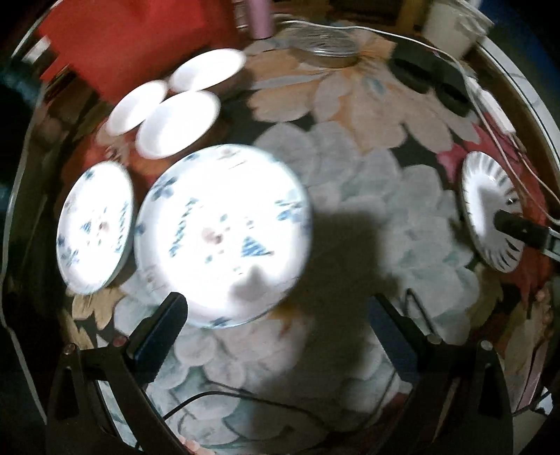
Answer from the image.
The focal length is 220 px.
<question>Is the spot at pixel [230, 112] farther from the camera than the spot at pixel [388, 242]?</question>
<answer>yes</answer>
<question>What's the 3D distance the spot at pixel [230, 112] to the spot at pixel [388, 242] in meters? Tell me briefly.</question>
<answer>Somewhere around 0.276 m.</answer>
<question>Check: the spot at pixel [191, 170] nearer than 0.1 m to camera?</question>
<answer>no</answer>
